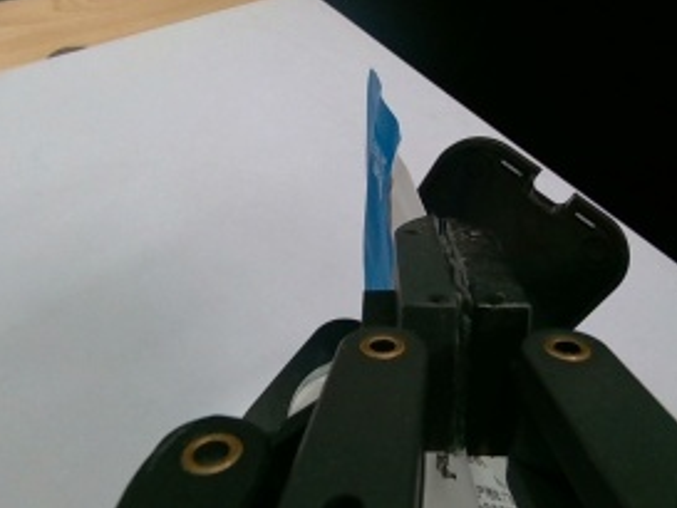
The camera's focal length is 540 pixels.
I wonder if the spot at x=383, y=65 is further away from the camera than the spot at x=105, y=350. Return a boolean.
true
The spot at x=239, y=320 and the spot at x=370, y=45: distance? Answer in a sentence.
The spot at x=239, y=320 and the spot at x=370, y=45 are 32.4 centimetres apart.
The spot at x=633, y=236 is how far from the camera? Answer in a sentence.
The camera sees the spot at x=633, y=236 at a depth of 44.6 centimetres.
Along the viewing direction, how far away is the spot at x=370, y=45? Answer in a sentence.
In camera coordinates, the spot at x=370, y=45 has a depth of 50.1 centimetres.
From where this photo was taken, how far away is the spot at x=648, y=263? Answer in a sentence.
Relative to the camera, the spot at x=648, y=263 sits at a depth of 43.0 centimetres.
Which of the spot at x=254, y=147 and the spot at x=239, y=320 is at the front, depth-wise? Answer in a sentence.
Measured from the camera, the closer of the spot at x=254, y=147 and the spot at x=239, y=320 is the spot at x=239, y=320.
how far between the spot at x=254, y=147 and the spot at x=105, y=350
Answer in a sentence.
A string stretched from the spot at x=254, y=147 to the spot at x=105, y=350 would measure 17.0 centimetres.
